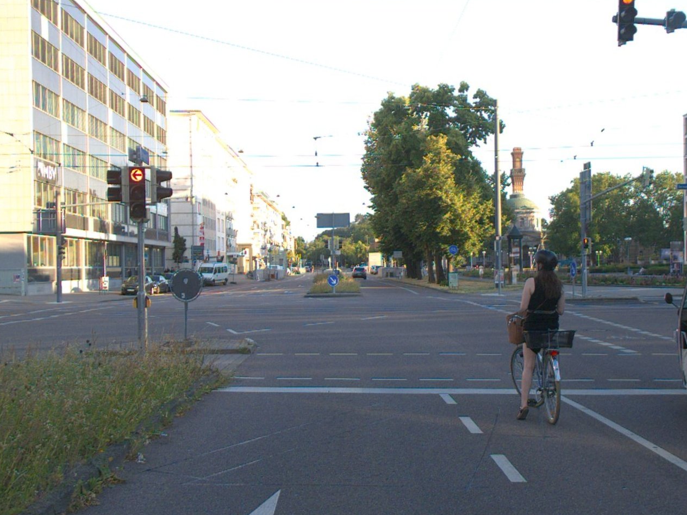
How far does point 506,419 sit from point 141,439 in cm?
388

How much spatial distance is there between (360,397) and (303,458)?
144 inches

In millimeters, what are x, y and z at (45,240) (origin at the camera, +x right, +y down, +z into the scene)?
(-21899, -1173, 64891)

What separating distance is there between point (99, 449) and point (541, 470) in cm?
348

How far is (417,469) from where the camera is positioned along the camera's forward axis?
22.4 ft

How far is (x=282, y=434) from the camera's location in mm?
8246

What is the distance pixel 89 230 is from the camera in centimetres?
7368

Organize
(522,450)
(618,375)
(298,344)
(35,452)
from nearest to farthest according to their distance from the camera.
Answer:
1. (35,452)
2. (522,450)
3. (618,375)
4. (298,344)

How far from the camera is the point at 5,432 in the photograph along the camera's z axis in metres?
5.98

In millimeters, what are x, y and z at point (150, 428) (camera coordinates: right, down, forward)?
(-1680, 1429, 7654)

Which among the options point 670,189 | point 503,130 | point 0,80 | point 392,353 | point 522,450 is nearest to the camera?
point 522,450

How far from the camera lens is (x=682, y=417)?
948cm

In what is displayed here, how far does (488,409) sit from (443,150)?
5705 centimetres

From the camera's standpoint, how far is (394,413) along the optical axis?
9644 mm

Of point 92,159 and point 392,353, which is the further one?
point 92,159

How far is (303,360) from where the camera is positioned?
15437 millimetres

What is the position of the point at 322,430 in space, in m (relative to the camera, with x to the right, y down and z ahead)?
(-0.21, 1.59, 8.43)

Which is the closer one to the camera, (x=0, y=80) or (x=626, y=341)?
(x=626, y=341)

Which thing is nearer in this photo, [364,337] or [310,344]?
[310,344]

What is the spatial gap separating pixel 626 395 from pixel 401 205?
55688 mm

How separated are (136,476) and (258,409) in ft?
10.8

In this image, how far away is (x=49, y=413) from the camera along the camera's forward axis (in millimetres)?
6782

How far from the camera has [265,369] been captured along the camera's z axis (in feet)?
45.8
